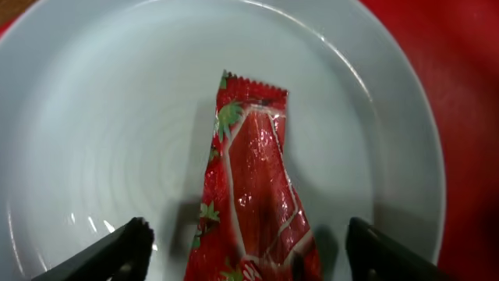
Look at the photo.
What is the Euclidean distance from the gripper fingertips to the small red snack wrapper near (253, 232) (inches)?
0.3 in.

